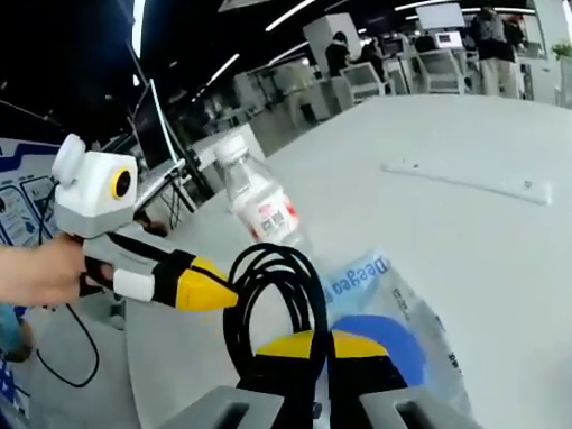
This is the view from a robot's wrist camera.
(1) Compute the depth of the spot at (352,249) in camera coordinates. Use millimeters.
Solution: 281 millimeters.
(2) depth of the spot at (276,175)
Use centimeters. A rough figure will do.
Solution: 60 centimeters.
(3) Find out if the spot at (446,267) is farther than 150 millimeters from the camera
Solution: Yes.
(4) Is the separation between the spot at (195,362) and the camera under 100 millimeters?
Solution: No.
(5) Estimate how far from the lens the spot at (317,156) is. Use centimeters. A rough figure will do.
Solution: 58 centimeters.
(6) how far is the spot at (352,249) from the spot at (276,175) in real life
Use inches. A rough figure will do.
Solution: 14 inches.
